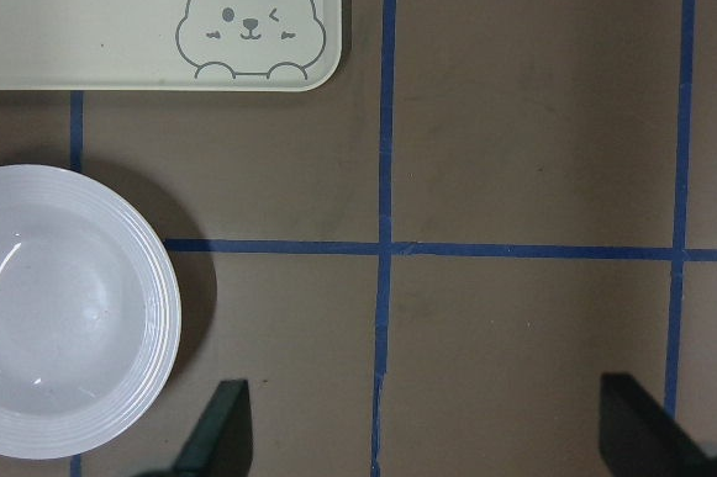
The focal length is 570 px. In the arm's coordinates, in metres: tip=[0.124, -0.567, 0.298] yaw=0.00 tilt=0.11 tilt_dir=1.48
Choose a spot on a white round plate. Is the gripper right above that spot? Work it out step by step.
White round plate: at (69, 311)
Spot straight below the gripper: (392, 260)
Gap right in the image ≈ -0.252 m
Gap up in the image ≈ -0.034 m
Image right, in the arm's axes = (cos(yaw), sin(yaw)) = (cos(0.00), sin(0.00)) = (1.000, 0.000)
Image up, in the arm's axes = (-sin(yaw), cos(yaw)) = (0.000, 1.000)
Move = gap right × image right + gap up × image up = -0.252 × (1.000, 0.000) + (-0.034) × (0.000, 1.000) = (-0.252, -0.034) m
New position = tip + move = (0.124, -0.567) + (-0.252, -0.034) = (-0.128, -0.601) m
Length of the move = √((-0.252)² + (-0.034)²) = 0.254 m
Lined up (within 0.02 m)? 0.254 ≥ 0.02, so no
